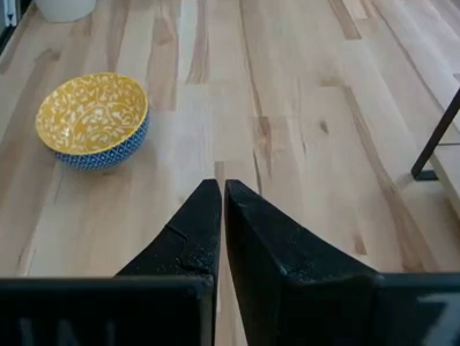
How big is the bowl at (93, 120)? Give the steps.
Real size ≈ 11.9 cm
Edges: (36, 121), (148, 121)
Apparent size = 148 − 36 = 112 px
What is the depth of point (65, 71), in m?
0.536
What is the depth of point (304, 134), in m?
0.427
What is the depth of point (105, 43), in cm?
57.4
